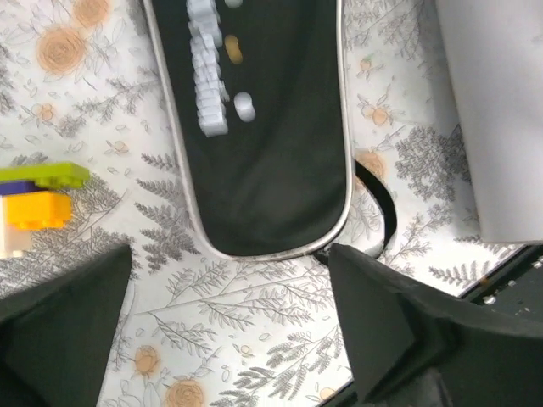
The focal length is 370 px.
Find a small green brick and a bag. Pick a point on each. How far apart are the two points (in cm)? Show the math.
Small green brick: at (57, 175), depth ≈ 24.6 cm
Bag: at (249, 54), depth ≈ 24.2 cm
Gap in the image plane ≈ 15.3 cm
Depth gap = 24.6 − 24.2 = 0.4 cm
Total distance = √(gap in the image plane² + depth gap²) = √(15.3² + 0.4²) = 15.3 cm
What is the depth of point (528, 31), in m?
0.212
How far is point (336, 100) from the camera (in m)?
0.240
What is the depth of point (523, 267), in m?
0.264
